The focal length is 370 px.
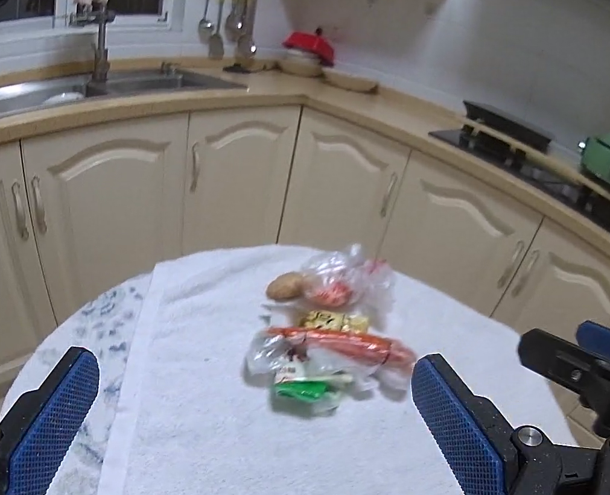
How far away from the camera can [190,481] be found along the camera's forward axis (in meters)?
0.222

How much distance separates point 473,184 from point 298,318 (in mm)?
774

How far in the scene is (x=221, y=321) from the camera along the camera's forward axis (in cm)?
37.0

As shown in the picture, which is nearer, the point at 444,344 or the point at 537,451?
the point at 537,451

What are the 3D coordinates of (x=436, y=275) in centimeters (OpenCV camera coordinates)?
(40.1, 8.3, 112.2)

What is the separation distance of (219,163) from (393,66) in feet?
3.166

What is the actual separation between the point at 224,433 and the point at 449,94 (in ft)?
5.092

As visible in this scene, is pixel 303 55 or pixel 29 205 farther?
pixel 303 55

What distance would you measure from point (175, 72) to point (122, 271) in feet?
2.315

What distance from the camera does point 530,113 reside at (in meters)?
1.243

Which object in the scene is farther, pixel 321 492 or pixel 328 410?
pixel 328 410

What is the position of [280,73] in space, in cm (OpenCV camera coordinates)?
(-8.8, -74.9, 154.5)

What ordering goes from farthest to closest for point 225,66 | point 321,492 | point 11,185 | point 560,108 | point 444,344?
point 225,66, point 560,108, point 11,185, point 444,344, point 321,492

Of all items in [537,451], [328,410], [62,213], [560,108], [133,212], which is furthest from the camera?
[560,108]

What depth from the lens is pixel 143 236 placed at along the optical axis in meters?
1.015

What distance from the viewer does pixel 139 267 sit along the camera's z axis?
41.44 inches

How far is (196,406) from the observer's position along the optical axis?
279 mm

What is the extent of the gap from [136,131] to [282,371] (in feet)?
2.491

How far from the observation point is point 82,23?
0.981 m

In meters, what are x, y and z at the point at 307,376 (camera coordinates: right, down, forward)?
(0.004, 0.108, 0.312)

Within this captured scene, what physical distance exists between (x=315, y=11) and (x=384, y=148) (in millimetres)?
1054

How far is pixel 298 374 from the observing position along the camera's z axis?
31.2 centimetres

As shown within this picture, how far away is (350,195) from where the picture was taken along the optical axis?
48.73 inches
